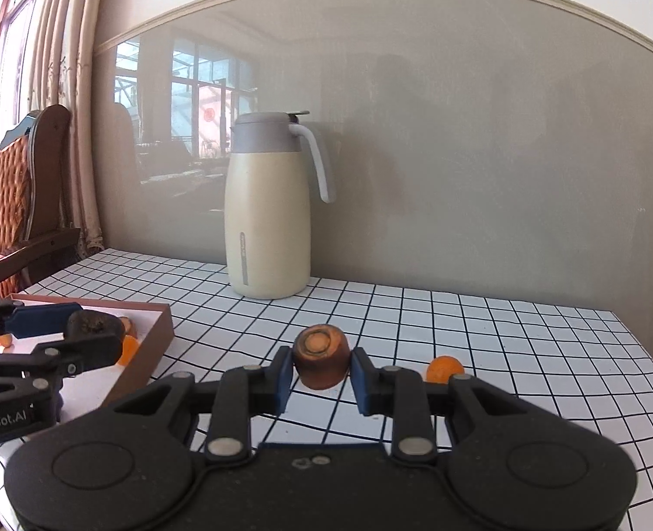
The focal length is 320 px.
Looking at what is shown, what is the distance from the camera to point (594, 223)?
42.1 centimetres

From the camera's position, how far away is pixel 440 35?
40.3cm

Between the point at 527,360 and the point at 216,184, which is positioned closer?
the point at 527,360

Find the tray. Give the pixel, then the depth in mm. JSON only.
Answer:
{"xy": [155, 325], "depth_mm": 320}

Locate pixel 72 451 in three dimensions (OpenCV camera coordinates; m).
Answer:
(-0.051, 0.036, 0.041)

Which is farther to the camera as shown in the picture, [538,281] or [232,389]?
[538,281]

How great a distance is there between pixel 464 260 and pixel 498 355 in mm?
202

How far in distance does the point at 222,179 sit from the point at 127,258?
290mm

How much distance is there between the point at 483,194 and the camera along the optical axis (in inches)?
18.55

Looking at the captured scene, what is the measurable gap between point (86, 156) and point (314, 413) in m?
0.811

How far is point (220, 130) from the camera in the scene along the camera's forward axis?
556mm

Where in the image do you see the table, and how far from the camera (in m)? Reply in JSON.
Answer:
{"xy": [481, 338], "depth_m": 0.388}

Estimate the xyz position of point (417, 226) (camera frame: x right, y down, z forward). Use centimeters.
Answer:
(14.9, -6.5, 51.8)

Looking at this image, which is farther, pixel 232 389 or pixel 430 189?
pixel 430 189

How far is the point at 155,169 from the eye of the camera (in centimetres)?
62.2

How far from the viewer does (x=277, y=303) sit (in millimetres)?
470

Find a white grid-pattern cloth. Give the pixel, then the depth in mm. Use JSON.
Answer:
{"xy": [503, 352], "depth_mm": 354}

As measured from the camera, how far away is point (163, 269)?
0.575 meters

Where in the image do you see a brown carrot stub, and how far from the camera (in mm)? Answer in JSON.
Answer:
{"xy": [321, 361], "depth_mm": 135}

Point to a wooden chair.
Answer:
(21,199)

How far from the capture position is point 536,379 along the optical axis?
300mm

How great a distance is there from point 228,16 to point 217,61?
103 millimetres
